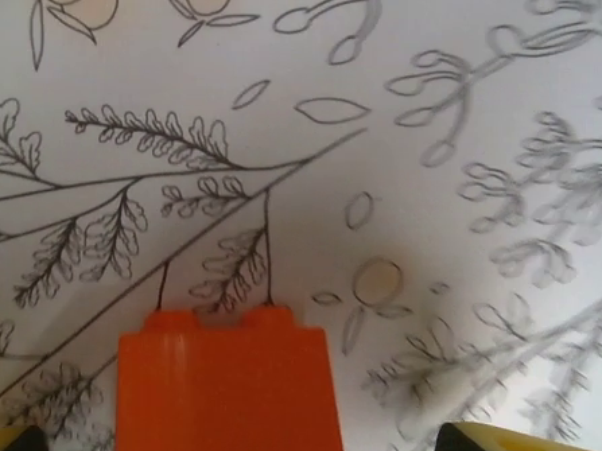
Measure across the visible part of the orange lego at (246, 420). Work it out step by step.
True span: about 3.1 cm
Opposite edges: (116, 432), (337, 413)
Span in pixels = sqrt((337 - 116)^2 + (432 - 413)^2) = 222 px
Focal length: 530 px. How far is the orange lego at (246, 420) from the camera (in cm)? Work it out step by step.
Depth = focal length * true span / span in pixels = 530 * 3.1 / 222 = 7.4 cm
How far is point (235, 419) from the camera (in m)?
0.073
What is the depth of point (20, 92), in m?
0.077
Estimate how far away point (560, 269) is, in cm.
9.5
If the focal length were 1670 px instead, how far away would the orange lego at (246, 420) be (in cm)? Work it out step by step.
Depth = focal length * true span / span in pixels = 1670 * 3.1 / 222 = 23.3 cm
